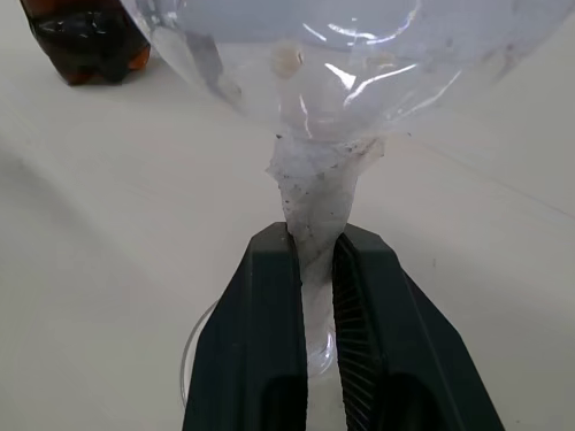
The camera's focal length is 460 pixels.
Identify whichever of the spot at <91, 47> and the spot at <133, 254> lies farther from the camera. spot at <91, 47>
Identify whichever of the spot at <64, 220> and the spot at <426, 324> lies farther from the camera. spot at <64, 220>
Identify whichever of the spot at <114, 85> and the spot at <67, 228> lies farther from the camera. spot at <114, 85>
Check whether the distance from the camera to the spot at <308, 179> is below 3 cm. no
